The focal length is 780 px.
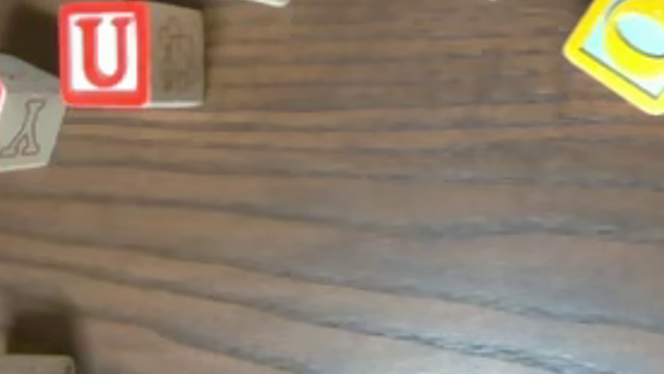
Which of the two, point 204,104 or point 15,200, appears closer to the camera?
point 204,104

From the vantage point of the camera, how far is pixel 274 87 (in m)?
0.246

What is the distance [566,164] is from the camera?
0.214 m

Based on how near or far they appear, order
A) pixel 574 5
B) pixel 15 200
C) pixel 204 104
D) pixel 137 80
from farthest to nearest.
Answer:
pixel 15 200
pixel 204 104
pixel 137 80
pixel 574 5

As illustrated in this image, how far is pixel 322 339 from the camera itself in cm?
24.9

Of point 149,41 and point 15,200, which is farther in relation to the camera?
point 15,200

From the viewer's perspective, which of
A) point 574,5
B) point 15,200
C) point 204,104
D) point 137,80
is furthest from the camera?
point 15,200

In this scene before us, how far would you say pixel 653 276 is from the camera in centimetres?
20.9

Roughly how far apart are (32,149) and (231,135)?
6.8 centimetres

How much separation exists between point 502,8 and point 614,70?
0.159 feet

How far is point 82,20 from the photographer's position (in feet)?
0.766

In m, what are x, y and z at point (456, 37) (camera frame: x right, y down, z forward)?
(0.037, -0.044, 0.222)

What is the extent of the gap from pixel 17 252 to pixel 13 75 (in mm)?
67

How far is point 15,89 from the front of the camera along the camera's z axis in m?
0.252

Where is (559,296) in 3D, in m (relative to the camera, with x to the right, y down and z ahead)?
(0.066, 0.031, 0.219)

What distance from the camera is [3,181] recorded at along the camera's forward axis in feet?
0.949

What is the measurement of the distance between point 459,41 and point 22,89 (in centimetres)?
13.6

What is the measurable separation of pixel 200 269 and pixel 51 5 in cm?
10.3

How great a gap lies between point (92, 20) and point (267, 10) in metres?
0.050

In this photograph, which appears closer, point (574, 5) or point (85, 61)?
point (574, 5)

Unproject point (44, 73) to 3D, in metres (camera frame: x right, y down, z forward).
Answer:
(-0.096, -0.039, 0.275)

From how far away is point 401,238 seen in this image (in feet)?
0.773

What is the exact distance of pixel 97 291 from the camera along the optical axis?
0.279 meters
